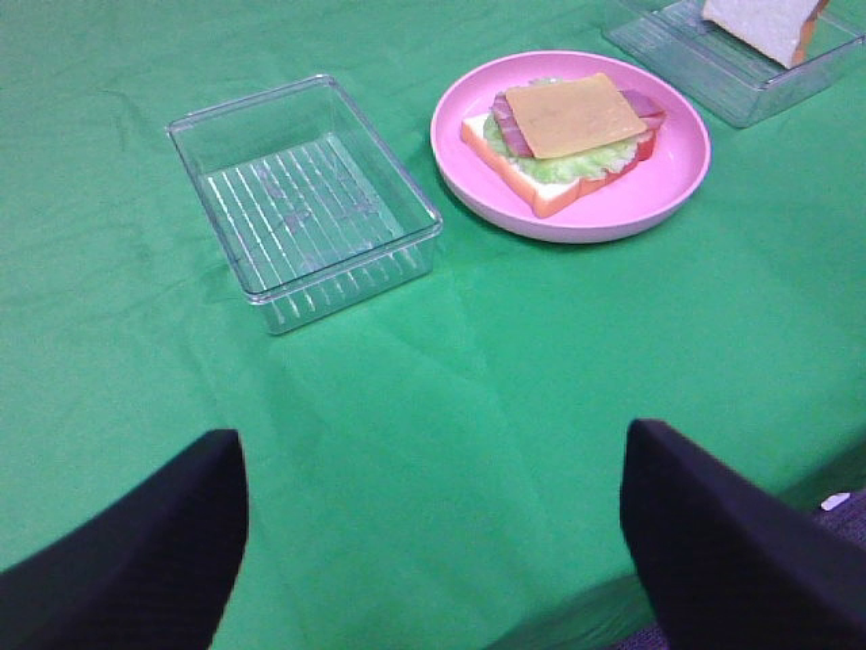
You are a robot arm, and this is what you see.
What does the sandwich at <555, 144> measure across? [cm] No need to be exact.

14 centimetres

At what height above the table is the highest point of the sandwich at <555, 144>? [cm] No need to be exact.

4 centimetres

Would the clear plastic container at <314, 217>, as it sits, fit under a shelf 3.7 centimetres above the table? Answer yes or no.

no

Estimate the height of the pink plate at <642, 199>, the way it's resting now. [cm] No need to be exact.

3 centimetres

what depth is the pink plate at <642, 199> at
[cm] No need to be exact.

50 centimetres

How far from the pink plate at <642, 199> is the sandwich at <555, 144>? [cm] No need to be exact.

8 centimetres

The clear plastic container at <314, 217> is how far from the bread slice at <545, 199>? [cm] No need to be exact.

17 centimetres

